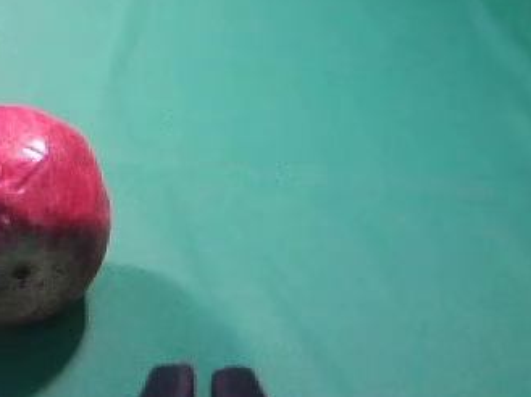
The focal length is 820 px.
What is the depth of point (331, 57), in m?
0.51
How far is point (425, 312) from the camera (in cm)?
33.1
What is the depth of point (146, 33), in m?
0.52
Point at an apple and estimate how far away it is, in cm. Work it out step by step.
Position in the image: (2, 215)
Edge pixels: (2, 105), (2, 321)
Apparent size = 321 - 105 = 216 px
Physical size ~ 7.7 cm
Distance = focal length * physical size / apparent size = 820 * 7.7 / 216 = 29.2 cm
